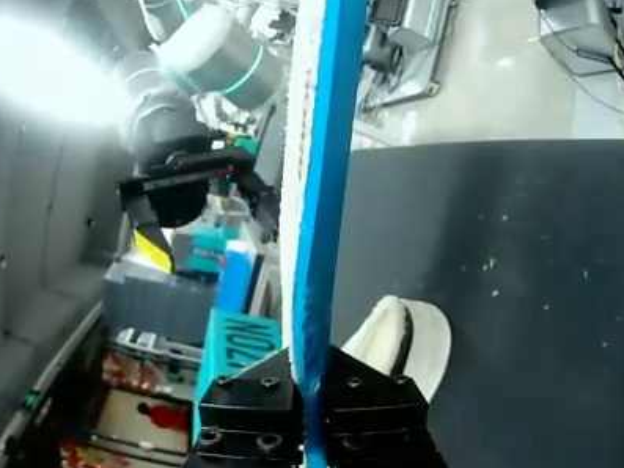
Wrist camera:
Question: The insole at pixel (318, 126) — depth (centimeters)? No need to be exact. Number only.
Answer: 6

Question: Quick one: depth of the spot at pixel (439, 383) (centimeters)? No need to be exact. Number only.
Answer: 25

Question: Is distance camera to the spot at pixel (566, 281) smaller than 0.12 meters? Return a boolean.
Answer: false

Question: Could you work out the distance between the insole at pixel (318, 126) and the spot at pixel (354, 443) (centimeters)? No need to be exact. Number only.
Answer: 7

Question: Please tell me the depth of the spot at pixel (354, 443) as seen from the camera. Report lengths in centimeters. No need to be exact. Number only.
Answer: 7

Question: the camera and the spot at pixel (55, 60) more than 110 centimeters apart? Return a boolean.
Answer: true

